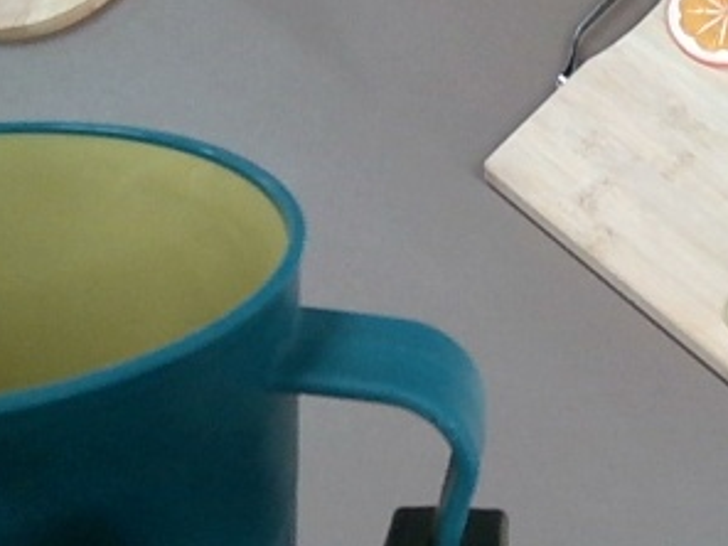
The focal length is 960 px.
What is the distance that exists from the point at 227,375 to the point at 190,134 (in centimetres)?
40.6

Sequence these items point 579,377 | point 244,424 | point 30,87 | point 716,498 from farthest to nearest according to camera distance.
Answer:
point 30,87 > point 579,377 > point 716,498 > point 244,424

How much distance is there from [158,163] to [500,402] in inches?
11.90

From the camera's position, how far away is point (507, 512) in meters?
0.416

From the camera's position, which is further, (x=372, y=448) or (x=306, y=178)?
(x=306, y=178)

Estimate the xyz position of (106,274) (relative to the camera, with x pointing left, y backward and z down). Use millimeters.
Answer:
(42, -166, 0)

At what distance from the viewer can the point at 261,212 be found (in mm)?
140

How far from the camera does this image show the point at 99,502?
0.346 feet

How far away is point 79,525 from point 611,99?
399mm

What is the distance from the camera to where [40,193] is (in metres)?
0.162

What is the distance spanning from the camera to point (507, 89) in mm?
485

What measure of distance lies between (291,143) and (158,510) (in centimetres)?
39.2

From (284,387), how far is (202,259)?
0.043m

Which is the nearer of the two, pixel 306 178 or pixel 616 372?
pixel 616 372

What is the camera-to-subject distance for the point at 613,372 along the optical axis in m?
0.429

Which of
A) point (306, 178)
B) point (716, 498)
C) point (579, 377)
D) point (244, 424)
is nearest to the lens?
point (244, 424)

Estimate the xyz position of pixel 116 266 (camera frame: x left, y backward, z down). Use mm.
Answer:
(40, -165, -1)

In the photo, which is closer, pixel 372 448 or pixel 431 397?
pixel 431 397

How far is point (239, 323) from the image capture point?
109 millimetres

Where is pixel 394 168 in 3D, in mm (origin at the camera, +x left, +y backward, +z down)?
(-16, -479, -52)

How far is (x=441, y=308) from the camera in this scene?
45.1 centimetres

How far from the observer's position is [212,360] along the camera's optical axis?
0.107m
